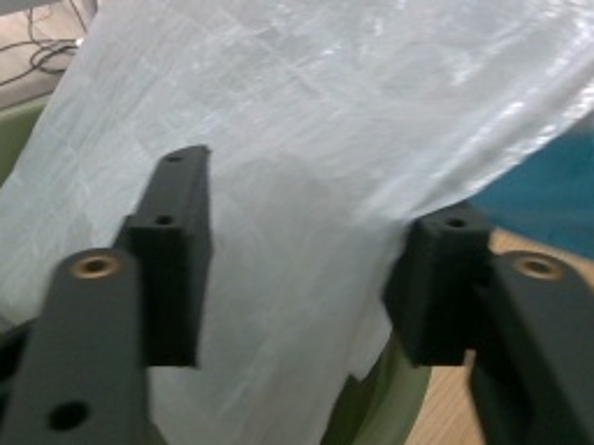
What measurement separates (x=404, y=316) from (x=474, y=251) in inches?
0.77

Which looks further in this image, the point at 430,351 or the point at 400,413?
the point at 400,413

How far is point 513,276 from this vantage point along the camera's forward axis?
76mm

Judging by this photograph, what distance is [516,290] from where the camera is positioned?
0.238 ft

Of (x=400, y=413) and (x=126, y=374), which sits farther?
(x=400, y=413)

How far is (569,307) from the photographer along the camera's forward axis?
0.07m

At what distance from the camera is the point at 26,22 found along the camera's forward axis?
2.13 m

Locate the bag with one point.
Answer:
[372,98]

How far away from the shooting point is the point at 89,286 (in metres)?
0.07

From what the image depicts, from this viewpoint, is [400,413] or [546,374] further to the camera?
[400,413]

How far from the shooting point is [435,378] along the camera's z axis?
36.9 cm

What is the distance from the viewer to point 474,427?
0.34 meters

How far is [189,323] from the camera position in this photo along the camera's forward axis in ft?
0.28

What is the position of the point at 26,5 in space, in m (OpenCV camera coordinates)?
(-0.959, -0.770, 1.683)

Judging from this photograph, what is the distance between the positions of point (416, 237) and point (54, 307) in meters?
0.06

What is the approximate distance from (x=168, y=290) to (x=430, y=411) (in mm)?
313

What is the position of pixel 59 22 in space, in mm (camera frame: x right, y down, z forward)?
(-1052, -888, 2113)
